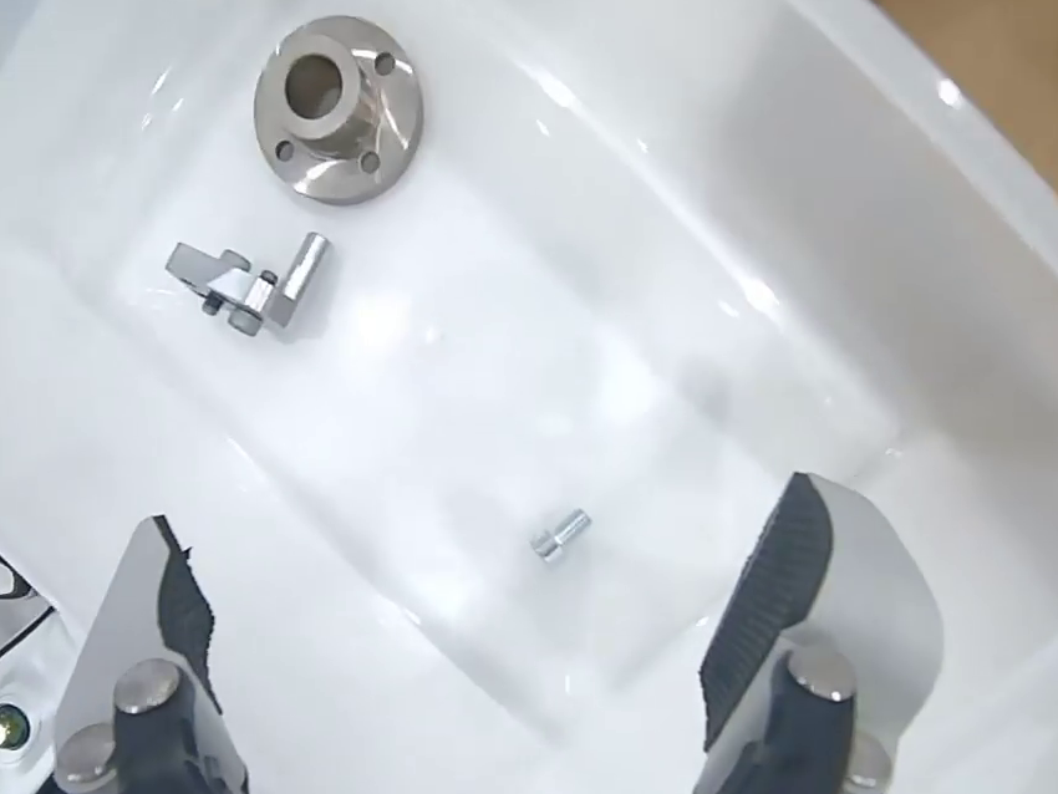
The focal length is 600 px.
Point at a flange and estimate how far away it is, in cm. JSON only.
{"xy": [340, 111], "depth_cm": 18.7}
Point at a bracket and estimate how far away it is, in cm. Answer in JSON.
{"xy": [248, 279], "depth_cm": 20.0}
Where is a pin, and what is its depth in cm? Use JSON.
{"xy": [559, 534], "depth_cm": 21.8}
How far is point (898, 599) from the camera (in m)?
0.08
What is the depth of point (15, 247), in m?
0.23
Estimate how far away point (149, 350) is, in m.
0.23
